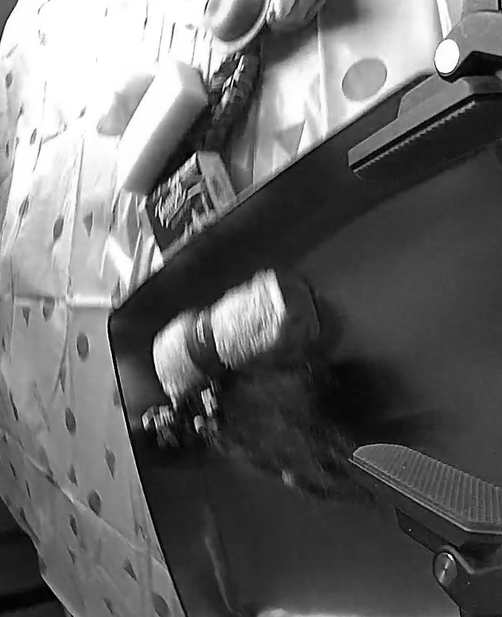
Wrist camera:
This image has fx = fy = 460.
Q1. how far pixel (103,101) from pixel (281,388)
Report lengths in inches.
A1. 12.2 inches

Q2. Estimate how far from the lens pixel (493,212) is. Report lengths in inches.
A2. 7.5 inches

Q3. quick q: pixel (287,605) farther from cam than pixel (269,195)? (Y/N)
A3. Y

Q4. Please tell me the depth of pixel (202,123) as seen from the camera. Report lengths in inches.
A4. 12.1 inches

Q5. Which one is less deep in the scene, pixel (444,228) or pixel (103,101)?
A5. pixel (444,228)

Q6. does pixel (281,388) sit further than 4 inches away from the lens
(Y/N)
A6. Y

